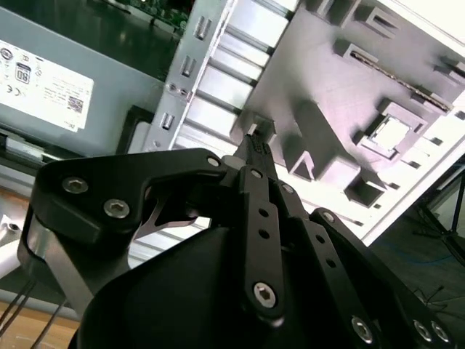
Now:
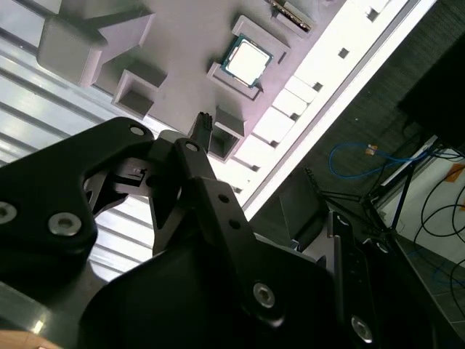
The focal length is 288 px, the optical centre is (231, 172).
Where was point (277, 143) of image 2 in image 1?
[399, 186]
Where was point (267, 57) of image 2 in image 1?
[408, 128]
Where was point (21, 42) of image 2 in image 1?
[207, 130]
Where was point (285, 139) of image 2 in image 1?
[406, 183]
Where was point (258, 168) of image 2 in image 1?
[380, 206]
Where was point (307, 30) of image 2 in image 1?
[446, 110]
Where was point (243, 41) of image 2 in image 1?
[390, 119]
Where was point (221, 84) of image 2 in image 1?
[366, 150]
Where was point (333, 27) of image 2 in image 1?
[459, 99]
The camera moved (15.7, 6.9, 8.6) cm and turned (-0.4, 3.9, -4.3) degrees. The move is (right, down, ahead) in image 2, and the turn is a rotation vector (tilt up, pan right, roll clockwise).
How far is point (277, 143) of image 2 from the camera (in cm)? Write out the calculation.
Same point in image 1: (399, 186)
Lens distortion: small
With the camera's turn undone = (399, 186) rotated by (0.4, -3.9, 4.3) degrees = (372, 195)
Disparity in x = 372 - 277 = 95 px
Pixels from centre = 372 - 231 = 141 px
Depth = (focal length * move right - pixels from centre * move ahead) / disparity = (288 * 15.7 - 141 * 8.6) / 95 = (4521.6 - 1212.6) / 95 = 3309 / 95 = 34.8 cm
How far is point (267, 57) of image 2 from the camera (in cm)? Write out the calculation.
Same point in image 1: (408, 128)
Lens distortion: small
With the camera's turn undone = (408, 128) rotated by (0.4, -3.9, 4.3) degrees = (385, 140)
Disparity in x = 385 - 267 = 118 px
Pixels from centre = 385 - 231 = 154 px
Depth = (focal length * move right - pixels from centre * move ahead) / disparity = (288 * 15.7 - 154 * 8.6) / 118 = (4521.6 - 1324.4) / 118 = 3197.2 / 118 = 27.1 cm
